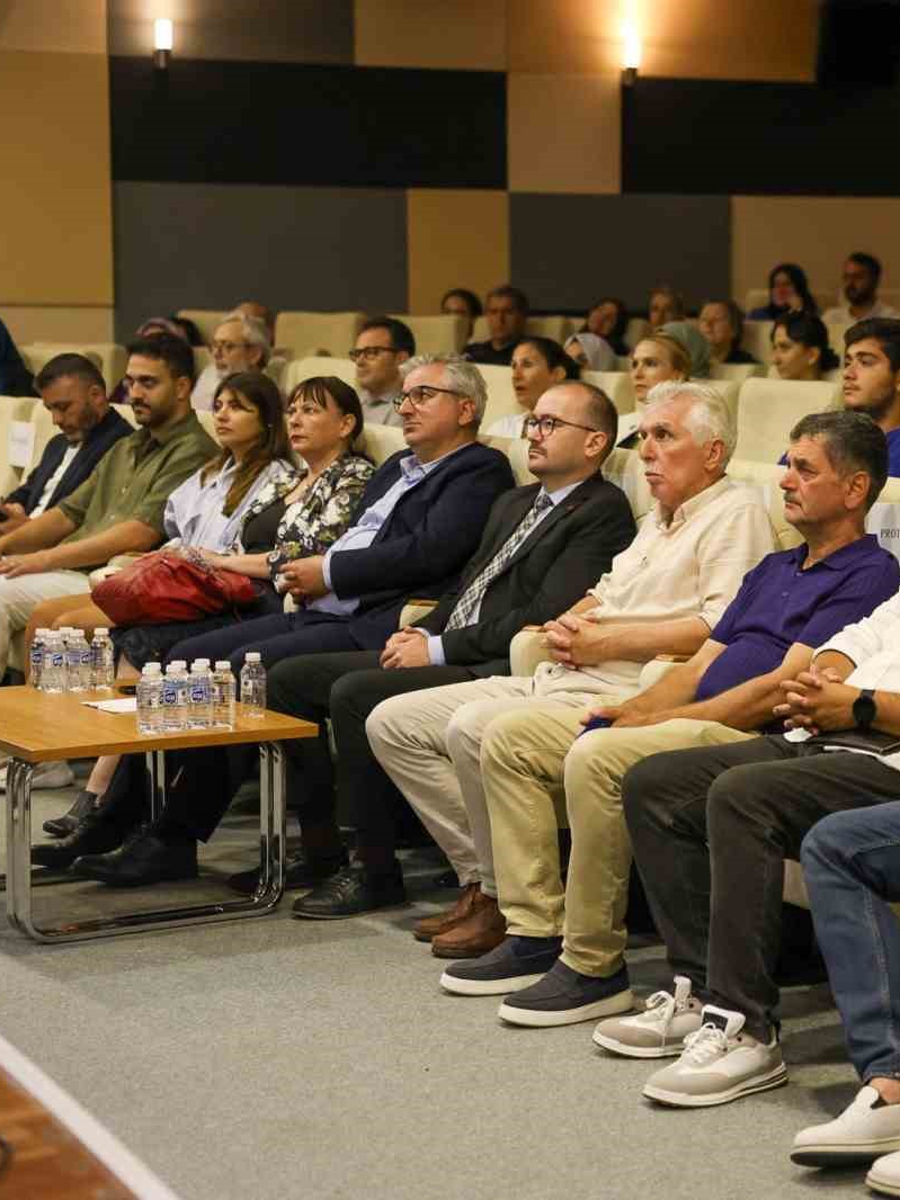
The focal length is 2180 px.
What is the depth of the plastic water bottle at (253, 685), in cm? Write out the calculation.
Edge pixels: (255, 651), (255, 711)
Real size ~ 13.0 cm
Size in pixels = 711 - 651 = 60 px
Distance = focal length * real size / size in pixels = 2180 * 13.0 / 60 = 472.3 cm
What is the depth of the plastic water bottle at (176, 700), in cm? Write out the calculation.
Edge pixels: (176, 660), (176, 731)
Real size ~ 14.3 cm
Size in pixels = 731 - 660 = 71 px
Distance = focal length * real size / size in pixels = 2180 * 14.3 / 71 = 439.1 cm
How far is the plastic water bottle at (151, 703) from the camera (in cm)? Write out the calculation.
Edge pixels: (150, 662), (150, 735)
Real size ~ 14.8 cm
Size in pixels = 735 - 662 = 73 px
Distance = focal length * real size / size in pixels = 2180 * 14.8 / 73 = 442.0 cm
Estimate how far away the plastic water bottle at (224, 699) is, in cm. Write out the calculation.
Edge pixels: (225, 660), (224, 728)
Real size ~ 14.1 cm
Size in pixels = sqrt((225 - 224)**2 + (728 - 660)**2) = 68 px
Distance = focal length * real size / size in pixels = 2180 * 14.1 / 68 = 452.0 cm
